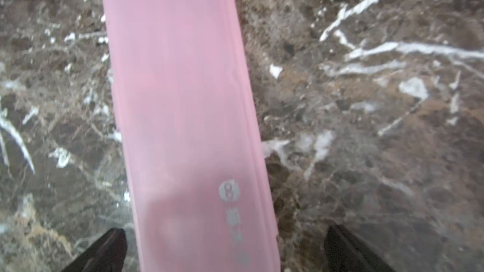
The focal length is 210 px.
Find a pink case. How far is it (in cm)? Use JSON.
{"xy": [153, 26], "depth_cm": 12.8}
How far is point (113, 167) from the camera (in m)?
0.135
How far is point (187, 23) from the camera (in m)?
0.125
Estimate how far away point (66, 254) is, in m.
0.138
